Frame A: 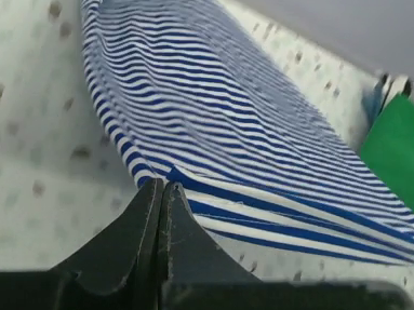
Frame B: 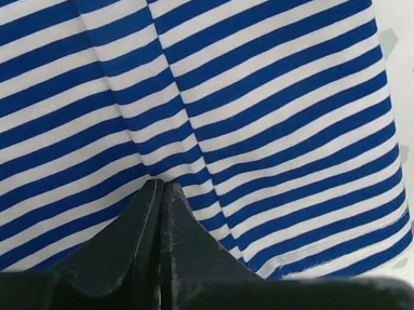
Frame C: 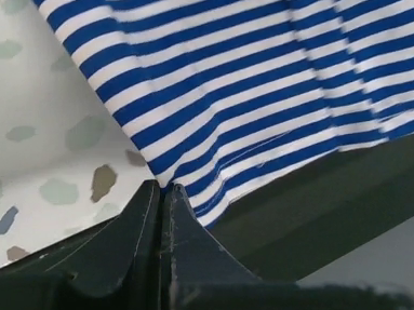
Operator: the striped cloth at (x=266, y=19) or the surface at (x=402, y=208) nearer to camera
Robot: the striped cloth at (x=266, y=19)
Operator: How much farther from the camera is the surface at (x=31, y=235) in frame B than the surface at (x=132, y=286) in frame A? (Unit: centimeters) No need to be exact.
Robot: 7 cm
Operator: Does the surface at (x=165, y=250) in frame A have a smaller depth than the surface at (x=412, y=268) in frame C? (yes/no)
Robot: yes
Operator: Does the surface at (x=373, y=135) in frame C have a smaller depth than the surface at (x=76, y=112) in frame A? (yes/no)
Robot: yes
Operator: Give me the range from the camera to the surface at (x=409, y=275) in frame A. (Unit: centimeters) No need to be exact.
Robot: 68 cm
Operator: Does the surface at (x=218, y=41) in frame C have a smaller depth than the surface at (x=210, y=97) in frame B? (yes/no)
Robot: no
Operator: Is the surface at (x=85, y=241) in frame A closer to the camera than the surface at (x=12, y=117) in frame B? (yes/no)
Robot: no
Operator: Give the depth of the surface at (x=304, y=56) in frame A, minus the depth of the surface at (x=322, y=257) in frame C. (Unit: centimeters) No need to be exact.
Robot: 37 cm
